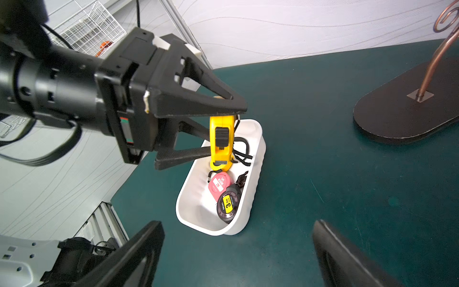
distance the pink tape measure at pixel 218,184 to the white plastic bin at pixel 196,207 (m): 0.074
